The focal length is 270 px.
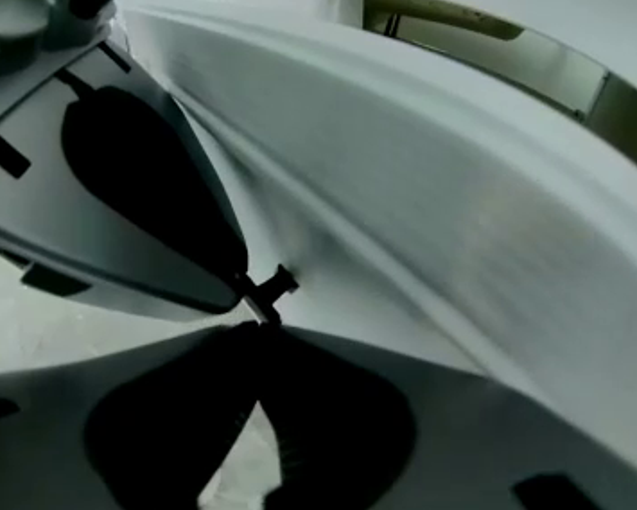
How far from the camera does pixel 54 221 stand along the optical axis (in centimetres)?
5.7

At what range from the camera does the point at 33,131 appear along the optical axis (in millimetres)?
48

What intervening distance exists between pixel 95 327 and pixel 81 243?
2.101 ft

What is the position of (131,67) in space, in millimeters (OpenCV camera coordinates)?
(-82, -81, 83)

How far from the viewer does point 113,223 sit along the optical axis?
76 mm

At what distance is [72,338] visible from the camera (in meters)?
0.469

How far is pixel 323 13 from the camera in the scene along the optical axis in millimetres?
167

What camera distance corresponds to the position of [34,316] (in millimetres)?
445

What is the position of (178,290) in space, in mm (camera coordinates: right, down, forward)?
(-54, 15, 99)

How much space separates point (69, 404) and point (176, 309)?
7.1cm

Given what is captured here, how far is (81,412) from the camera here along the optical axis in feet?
0.115

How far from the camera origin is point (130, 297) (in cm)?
8.7

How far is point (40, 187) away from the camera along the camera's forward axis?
52 millimetres

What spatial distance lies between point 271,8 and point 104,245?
0.265m

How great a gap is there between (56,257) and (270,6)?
0.916 ft

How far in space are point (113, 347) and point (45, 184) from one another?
0.624 meters

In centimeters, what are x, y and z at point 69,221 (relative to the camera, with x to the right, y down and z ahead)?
(-7.5, -0.6, 6.1)
